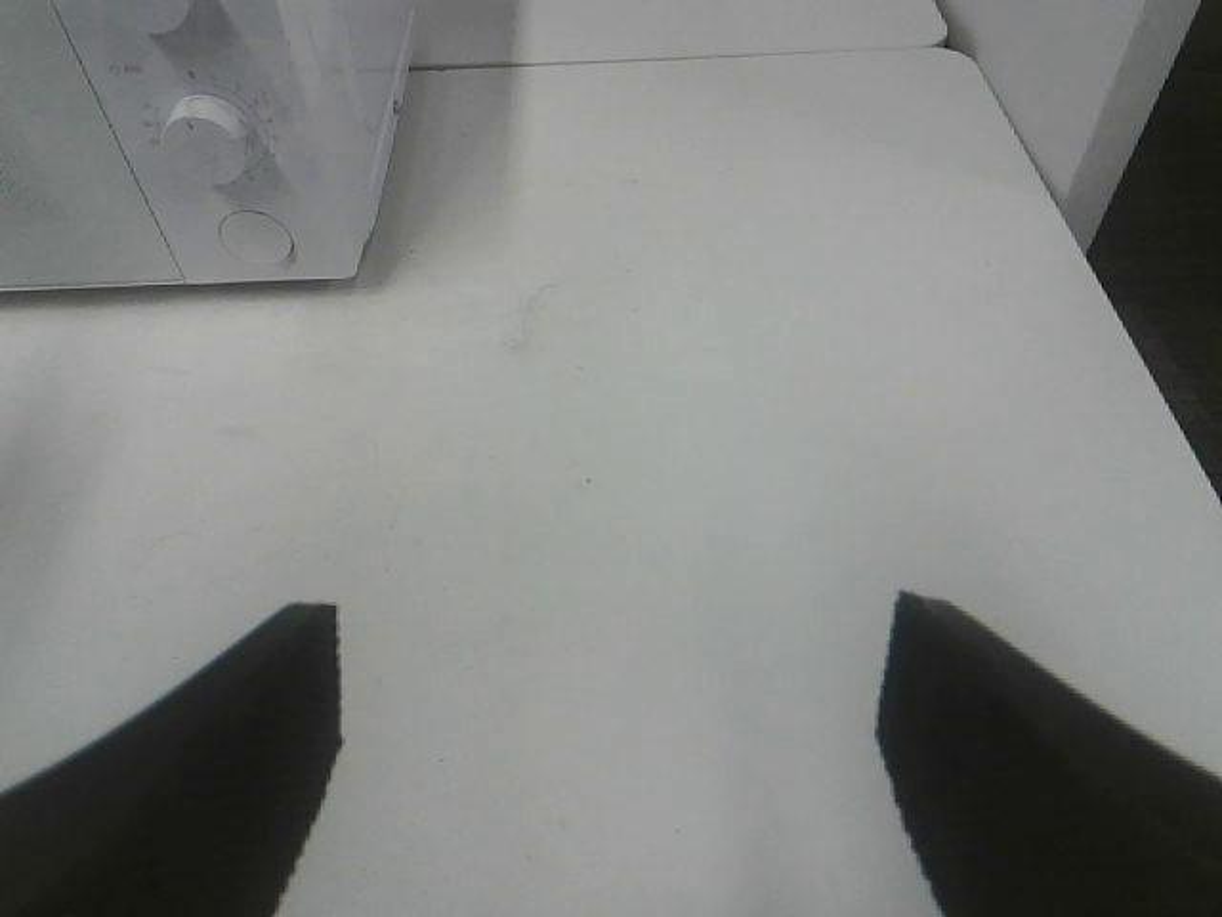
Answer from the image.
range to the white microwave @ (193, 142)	43 centimeters
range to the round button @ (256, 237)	50 centimeters
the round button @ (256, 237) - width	4 centimeters
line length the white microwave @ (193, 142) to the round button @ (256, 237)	7 centimeters
